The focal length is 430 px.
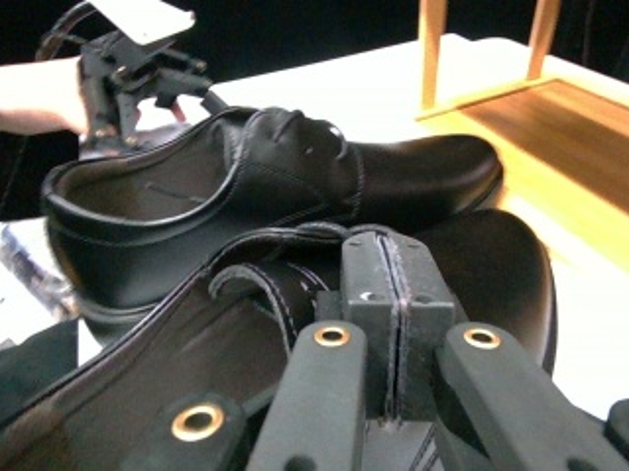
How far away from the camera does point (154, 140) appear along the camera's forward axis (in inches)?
14.75

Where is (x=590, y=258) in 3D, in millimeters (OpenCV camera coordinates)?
(175, 14, 260)

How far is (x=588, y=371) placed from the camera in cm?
20.7

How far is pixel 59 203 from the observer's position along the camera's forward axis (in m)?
0.201

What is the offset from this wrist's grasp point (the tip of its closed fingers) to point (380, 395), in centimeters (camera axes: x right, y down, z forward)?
(-0.2, 2.5, -2.9)

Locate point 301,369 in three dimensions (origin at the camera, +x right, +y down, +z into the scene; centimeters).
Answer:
(-0.2, 2.0, 6.5)

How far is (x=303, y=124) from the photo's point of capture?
228 mm

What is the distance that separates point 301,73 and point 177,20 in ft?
0.781

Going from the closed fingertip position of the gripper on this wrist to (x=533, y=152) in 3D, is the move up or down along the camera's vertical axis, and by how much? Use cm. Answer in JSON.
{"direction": "up", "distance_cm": 7.8}

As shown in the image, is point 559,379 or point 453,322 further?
point 559,379

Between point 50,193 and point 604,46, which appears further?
point 604,46

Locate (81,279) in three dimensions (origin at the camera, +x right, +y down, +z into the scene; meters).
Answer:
(-0.115, 0.022, 0.218)

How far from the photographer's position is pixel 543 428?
5.2 cm

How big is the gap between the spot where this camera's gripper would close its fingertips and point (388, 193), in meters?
0.138

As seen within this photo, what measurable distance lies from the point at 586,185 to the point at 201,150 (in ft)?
0.918

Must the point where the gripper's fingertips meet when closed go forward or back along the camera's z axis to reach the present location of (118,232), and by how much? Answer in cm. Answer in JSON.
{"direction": "forward", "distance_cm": 9.0}

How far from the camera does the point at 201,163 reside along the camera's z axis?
9.01 inches

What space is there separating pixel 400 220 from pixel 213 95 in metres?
0.263

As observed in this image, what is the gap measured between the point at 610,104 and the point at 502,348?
448mm

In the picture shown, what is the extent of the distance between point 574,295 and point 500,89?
0.286 metres

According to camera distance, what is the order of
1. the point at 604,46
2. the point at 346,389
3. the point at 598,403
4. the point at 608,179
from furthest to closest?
the point at 604,46
the point at 608,179
the point at 598,403
the point at 346,389

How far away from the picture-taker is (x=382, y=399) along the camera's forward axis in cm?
8.3

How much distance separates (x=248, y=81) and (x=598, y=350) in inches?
19.30

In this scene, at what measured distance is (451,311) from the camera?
78mm

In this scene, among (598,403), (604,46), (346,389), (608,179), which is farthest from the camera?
(604,46)

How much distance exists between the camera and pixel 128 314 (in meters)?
0.225

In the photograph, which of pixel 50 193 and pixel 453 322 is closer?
pixel 453 322
